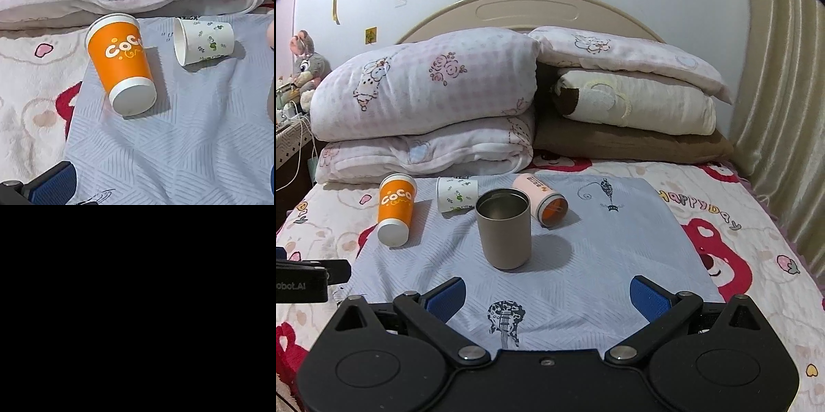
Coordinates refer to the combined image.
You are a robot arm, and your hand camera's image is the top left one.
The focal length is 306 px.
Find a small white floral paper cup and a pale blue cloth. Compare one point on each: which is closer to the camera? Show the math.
Small white floral paper cup: at (203, 41), depth ≈ 43.5 cm
Pale blue cloth: at (190, 167), depth ≈ 33.7 cm
Depths: 33.7 < 43.5
Closer to the camera: pale blue cloth
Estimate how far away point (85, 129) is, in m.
0.393
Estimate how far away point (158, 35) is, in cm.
52.9
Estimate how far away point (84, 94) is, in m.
0.444
